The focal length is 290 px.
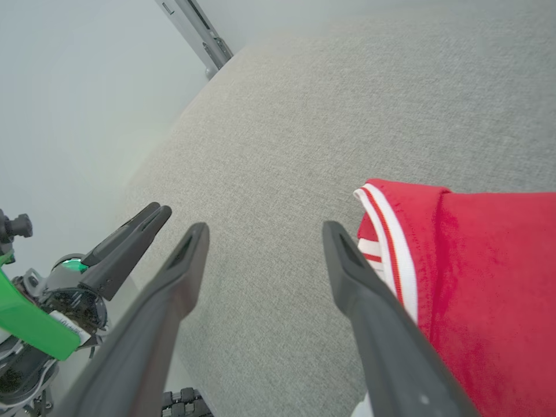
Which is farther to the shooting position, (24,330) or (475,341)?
(24,330)

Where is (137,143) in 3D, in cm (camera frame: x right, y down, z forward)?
(-41.8, -19.2, 81.6)

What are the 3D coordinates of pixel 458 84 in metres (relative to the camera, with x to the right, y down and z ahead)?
(0.151, -0.104, 0.248)

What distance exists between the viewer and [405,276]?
156 mm

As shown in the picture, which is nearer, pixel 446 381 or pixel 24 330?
pixel 446 381

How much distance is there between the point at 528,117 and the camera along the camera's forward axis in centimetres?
20.5

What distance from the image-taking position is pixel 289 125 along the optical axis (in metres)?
0.333

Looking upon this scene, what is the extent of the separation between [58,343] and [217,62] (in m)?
1.109

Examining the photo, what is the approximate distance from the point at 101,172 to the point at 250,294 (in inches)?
27.60

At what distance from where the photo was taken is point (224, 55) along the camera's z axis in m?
1.105

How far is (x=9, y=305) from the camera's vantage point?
15.6 cm

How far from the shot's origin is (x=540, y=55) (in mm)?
227

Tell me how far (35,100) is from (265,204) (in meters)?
0.710

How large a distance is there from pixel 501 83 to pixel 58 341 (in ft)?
1.218

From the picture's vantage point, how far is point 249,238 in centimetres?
28.2

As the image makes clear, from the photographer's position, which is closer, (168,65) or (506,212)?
(506,212)

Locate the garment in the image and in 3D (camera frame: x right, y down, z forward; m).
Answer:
(520, 278), at (0.114, 0.033, 0.141)

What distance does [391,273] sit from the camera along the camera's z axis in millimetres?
159
